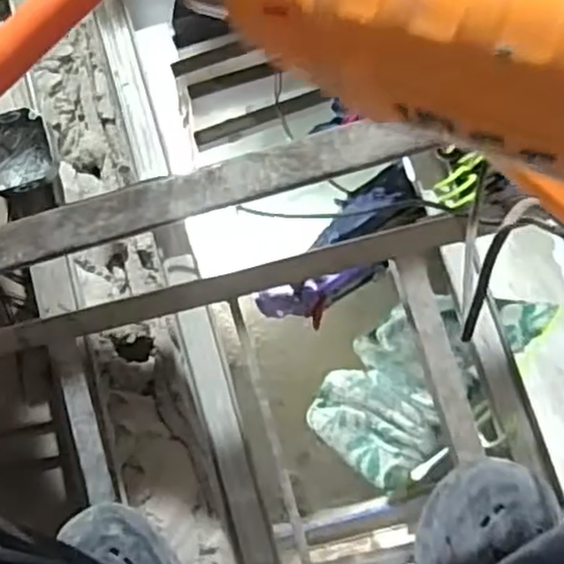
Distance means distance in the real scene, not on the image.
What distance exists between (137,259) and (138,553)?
0.352 m

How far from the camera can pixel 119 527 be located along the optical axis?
0.634 metres

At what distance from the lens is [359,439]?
1426 millimetres

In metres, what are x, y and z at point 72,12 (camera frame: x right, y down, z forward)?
(-0.085, -0.110, 0.252)

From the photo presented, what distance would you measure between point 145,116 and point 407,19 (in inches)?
35.05

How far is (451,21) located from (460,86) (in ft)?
0.046

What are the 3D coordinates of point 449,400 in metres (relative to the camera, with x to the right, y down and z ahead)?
(0.146, 0.105, 0.692)

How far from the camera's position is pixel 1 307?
0.949 metres

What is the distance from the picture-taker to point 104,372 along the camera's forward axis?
2.573 feet

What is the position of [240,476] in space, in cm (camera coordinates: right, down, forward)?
(-6.8, 27.0, 99.9)

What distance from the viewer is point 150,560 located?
63.7 cm

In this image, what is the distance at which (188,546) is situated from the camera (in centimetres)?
81.5

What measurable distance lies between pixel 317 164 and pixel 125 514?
442mm

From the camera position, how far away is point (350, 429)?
4.971 ft

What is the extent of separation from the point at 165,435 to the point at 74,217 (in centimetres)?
53.0

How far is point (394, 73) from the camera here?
163 mm

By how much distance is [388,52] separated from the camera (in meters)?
0.161
